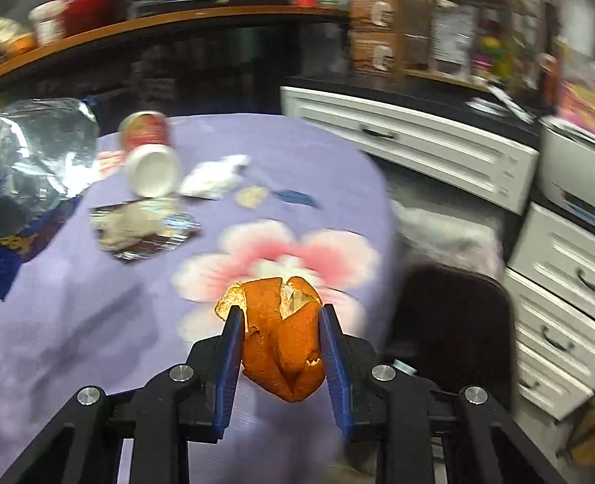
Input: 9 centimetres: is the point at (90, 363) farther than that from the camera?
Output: Yes.
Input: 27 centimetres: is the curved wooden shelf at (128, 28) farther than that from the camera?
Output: Yes.
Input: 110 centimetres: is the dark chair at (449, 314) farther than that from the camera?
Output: No.
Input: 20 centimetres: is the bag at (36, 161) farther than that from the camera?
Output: No.
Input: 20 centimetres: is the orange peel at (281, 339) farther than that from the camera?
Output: No.
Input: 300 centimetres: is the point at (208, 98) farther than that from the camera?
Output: No.
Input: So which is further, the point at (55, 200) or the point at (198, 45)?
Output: The point at (198, 45).
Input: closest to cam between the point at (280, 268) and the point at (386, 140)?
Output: The point at (280, 268).
